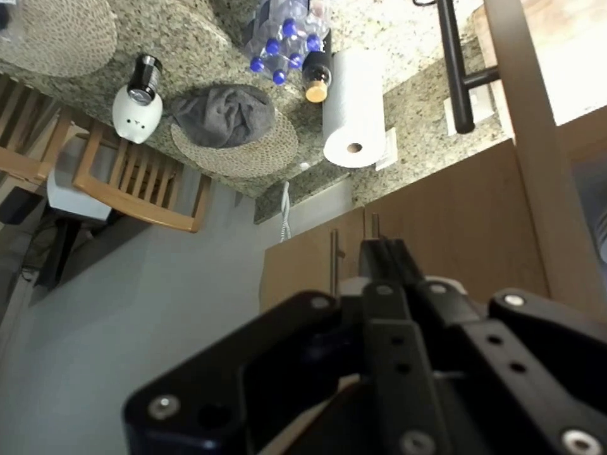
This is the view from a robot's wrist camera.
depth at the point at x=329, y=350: 12 cm.
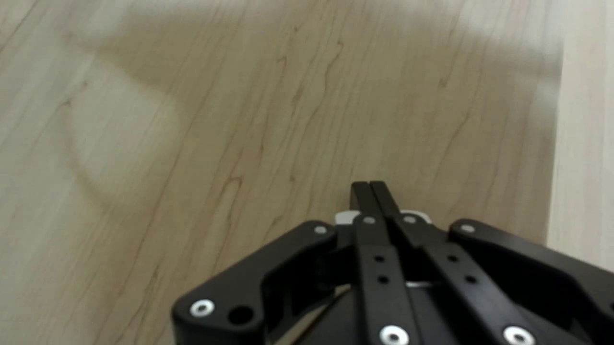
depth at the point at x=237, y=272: 10 cm.
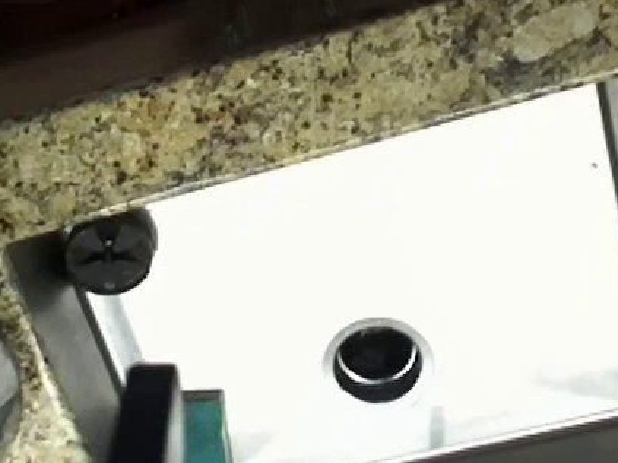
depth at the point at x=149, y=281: 105 cm.
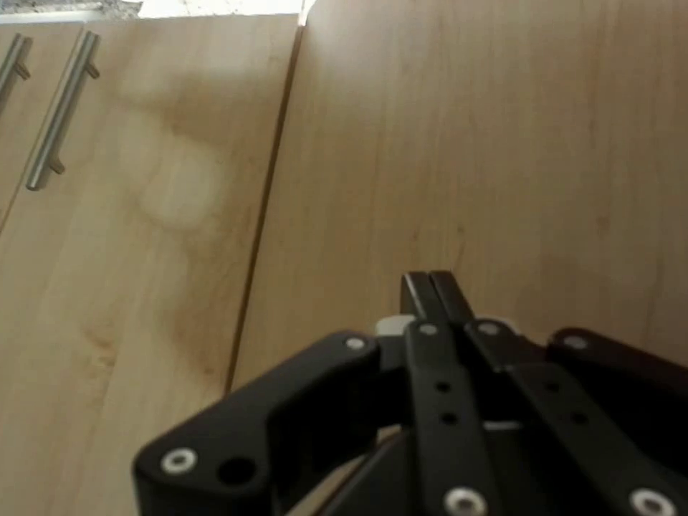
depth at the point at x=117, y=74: 60 cm.
